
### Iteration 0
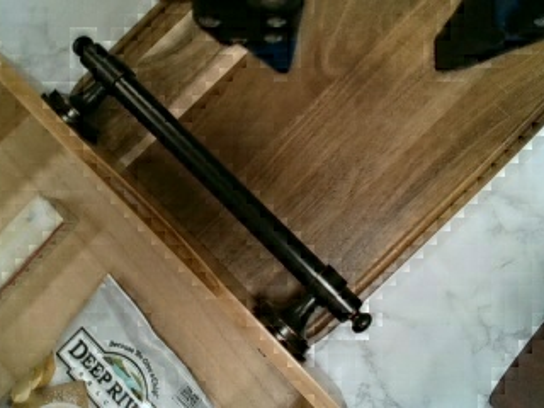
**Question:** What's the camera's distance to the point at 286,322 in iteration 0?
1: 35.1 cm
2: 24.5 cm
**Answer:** 1


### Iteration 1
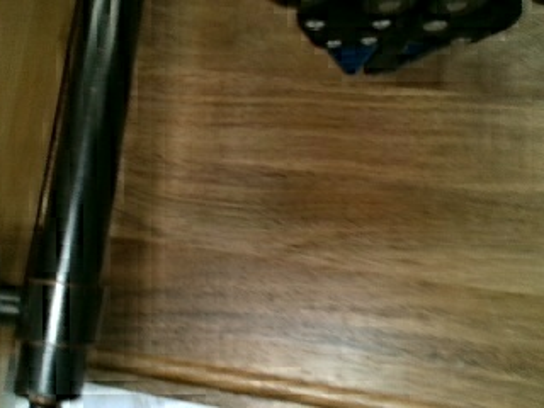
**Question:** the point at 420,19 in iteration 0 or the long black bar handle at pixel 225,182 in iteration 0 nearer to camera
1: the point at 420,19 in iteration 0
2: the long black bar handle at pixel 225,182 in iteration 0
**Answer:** 2

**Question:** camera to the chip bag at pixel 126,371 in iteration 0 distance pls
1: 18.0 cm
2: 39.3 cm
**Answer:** 2

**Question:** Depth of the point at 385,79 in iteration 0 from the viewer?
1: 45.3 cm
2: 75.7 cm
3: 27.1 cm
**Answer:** 1

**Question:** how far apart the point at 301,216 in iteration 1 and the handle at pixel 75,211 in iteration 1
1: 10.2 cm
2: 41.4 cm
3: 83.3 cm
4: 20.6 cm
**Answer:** 1

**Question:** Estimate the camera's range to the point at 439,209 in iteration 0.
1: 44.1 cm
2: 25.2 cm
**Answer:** 1

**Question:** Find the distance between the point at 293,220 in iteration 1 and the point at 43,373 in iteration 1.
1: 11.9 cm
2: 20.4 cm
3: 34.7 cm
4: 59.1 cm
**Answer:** 1

